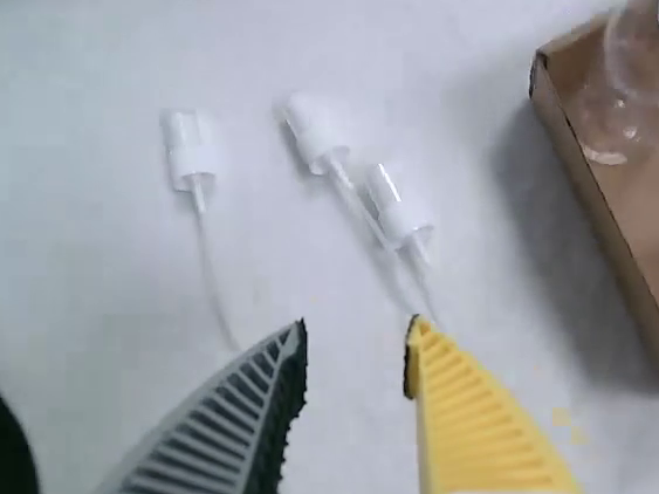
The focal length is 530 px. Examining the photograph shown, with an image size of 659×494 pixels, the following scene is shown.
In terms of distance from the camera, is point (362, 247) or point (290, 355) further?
point (362, 247)

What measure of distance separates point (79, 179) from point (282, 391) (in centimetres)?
25.0

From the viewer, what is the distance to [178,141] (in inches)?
11.58

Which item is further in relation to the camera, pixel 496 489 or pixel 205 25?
pixel 205 25

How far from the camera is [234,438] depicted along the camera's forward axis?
0.313ft

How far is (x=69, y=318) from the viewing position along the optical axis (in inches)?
12.07

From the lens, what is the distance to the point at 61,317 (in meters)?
0.308

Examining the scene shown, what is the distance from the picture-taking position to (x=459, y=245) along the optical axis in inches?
10.29

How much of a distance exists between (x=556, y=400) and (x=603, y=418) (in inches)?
0.84

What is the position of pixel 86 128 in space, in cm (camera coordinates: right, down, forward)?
(-14.1, -6.9, 31.3)

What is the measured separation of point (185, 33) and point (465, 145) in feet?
0.557

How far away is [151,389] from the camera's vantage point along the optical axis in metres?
0.293

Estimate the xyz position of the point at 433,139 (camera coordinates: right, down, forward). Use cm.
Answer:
(5.3, -5.4, 26.8)

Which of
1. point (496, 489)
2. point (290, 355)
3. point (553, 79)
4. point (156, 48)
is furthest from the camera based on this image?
point (156, 48)

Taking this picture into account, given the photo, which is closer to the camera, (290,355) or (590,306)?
(290,355)

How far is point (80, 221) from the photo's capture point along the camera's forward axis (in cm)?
30.9

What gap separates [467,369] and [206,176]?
0.702 ft

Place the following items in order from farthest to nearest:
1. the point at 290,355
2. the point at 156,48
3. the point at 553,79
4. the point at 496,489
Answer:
the point at 156,48, the point at 553,79, the point at 290,355, the point at 496,489

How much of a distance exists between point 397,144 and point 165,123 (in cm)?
13.2

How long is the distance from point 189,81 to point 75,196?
9.3 centimetres

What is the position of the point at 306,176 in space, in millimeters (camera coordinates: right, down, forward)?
(-12, -38, 282)

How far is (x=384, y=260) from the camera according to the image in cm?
26.8

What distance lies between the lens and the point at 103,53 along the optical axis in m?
0.315
